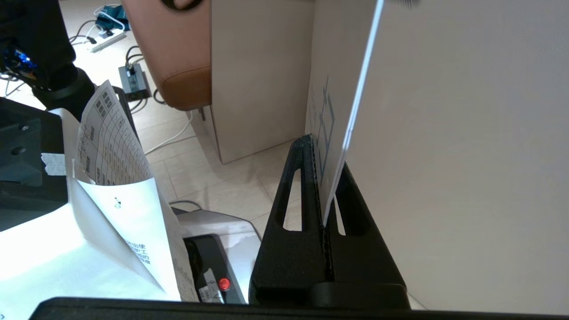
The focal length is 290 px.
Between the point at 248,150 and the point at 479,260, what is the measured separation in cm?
83.8

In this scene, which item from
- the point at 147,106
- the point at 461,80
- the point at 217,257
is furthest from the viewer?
the point at 147,106

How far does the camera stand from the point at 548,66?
1.081 ft

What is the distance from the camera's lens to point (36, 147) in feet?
0.621

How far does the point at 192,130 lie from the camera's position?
1.232 m

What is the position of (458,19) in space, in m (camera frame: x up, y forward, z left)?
(0.187, 0.377, -0.232)

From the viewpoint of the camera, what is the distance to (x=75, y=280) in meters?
0.201

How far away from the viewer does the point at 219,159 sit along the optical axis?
45.43 inches

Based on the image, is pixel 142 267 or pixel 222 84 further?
pixel 222 84

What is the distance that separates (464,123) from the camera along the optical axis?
44.4cm

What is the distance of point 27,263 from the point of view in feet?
0.564

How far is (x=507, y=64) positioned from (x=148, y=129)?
1225 mm

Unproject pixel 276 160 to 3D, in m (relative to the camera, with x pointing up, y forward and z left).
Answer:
(-0.002, 1.174, 0.034)

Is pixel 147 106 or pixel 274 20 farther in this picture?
pixel 147 106

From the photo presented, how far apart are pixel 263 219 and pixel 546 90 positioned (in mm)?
824

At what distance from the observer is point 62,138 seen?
8.16 inches

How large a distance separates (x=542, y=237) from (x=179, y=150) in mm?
1115

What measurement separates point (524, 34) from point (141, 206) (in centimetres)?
44.5

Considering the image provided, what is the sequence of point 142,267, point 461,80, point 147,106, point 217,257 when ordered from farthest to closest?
point 147,106
point 217,257
point 461,80
point 142,267

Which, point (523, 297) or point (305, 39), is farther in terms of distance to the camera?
point (305, 39)

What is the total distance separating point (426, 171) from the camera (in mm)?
552

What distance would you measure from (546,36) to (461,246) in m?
0.430

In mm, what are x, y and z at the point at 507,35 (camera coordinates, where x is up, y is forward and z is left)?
(151, 343, -271)
